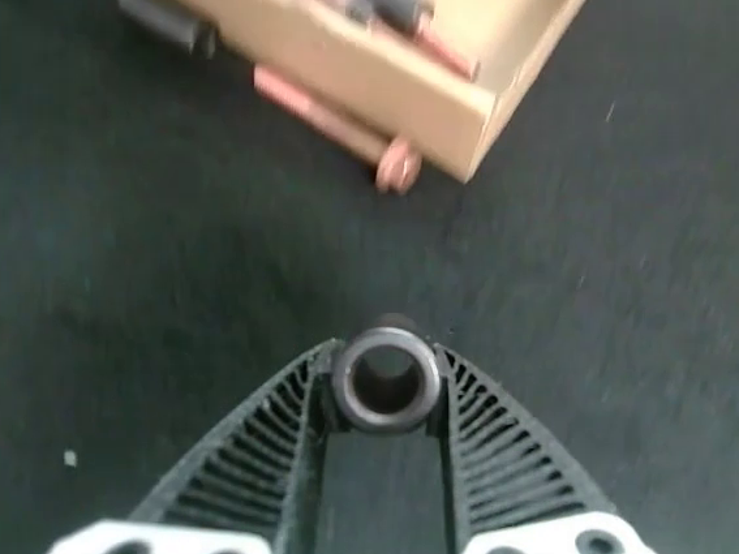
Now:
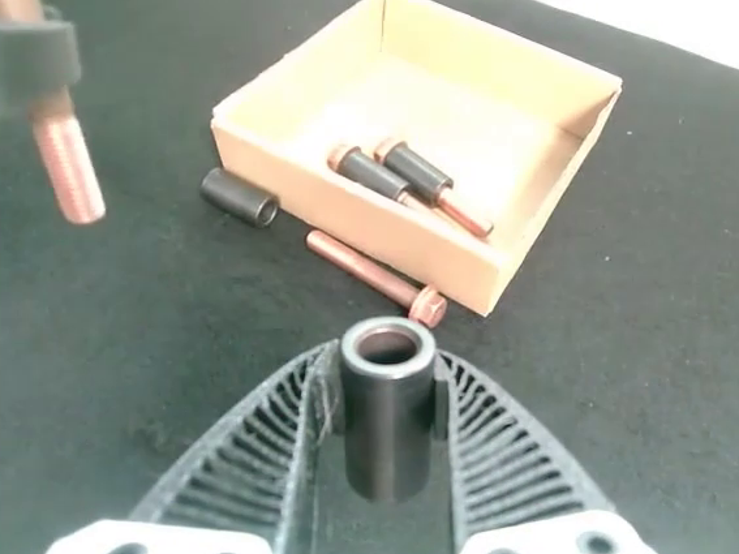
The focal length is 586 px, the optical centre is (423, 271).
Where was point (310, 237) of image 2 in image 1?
[257, 75]
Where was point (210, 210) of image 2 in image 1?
[130, 31]
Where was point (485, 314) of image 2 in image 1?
[466, 175]
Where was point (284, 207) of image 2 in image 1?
[224, 32]
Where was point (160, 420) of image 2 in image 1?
[81, 294]
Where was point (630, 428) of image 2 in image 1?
[621, 307]
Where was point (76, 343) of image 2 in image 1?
out of view
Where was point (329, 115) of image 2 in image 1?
out of view
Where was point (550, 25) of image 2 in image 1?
out of view
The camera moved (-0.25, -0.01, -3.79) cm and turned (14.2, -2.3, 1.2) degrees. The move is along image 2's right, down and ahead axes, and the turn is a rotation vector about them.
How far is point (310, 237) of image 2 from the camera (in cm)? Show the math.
Same point in image 1: (257, 75)
Lens distortion: small
Corrected for the turn = (257, 75) rotated by (-14.2, 2.3, -1.2) degrees = (287, 231)
Disparity in x = 287 - 310 = -23 px
Pixels from centre = 287 - 423 = -136 px
Depth = (focal length * move right - pixels from centre * move ahead) / disparity = (586 * (-0.25) - (-136) * (-3.79)) / (-23) = (-146.5 - 515.44) / (-23) = -661.94 / (-23) = 28.8 cm
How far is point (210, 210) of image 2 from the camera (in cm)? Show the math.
Same point in image 1: (130, 31)
Lens distortion: small
Corrected for the turn = (130, 31) rotated by (-14.2, 2.3, -1.2) degrees = (173, 196)
Disparity in x = 173 - 210 = -37 px
Pixels from centre = 173 - 423 = -250 px
Depth = (focal length * move right - pixels from centre * move ahead) / disparity = (586 * (-0.25) - (-250) * (-3.79)) / (-37) = (-146.5 - 947.5) / (-37) = -1094 / (-37) = 29.6 cm
